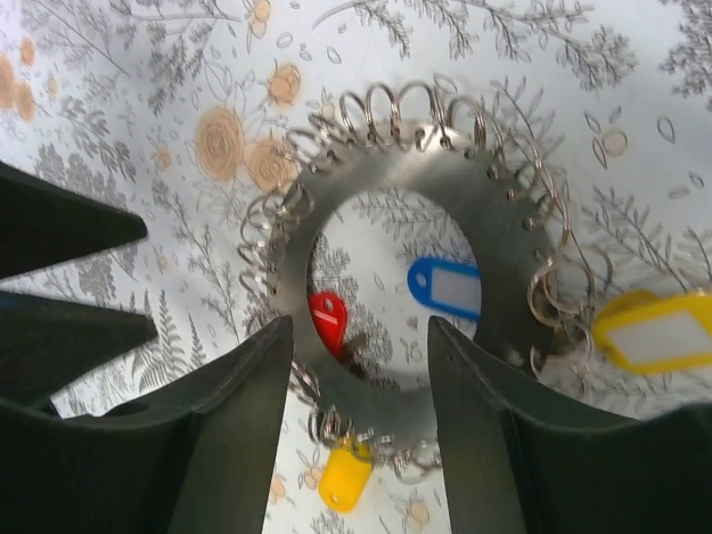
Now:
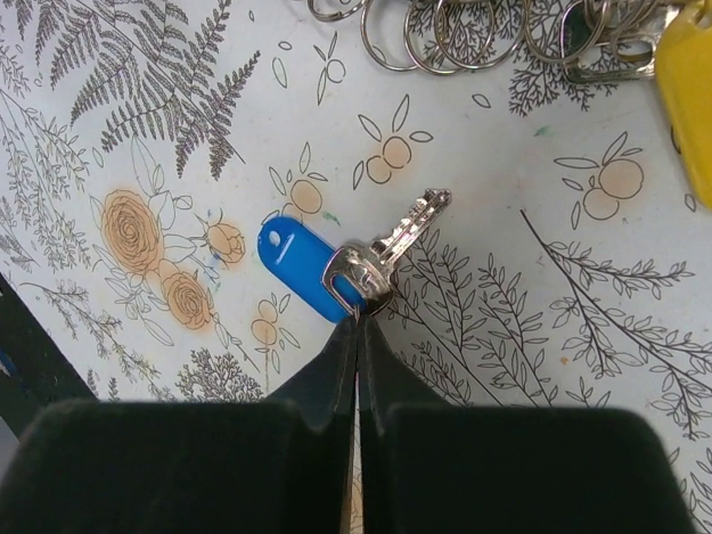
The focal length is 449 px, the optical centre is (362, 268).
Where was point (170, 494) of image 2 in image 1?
on the gripper
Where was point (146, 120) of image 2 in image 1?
hidden
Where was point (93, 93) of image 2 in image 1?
hidden
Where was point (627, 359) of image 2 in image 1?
out of view
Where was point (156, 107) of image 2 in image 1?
hidden
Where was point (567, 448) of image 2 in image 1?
on the gripper
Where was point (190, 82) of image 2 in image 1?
hidden
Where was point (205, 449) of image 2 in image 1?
on the gripper
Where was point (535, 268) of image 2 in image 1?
out of view
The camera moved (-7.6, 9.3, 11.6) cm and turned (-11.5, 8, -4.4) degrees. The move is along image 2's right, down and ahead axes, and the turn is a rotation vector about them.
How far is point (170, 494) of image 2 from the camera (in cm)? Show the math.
Match in image 1: it moves with the camera, so can't triangulate
Depth ≈ 3.0 cm
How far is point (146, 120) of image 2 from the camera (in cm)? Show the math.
Match in image 1: hidden, so can't triangulate
Depth ≈ 17.8 cm
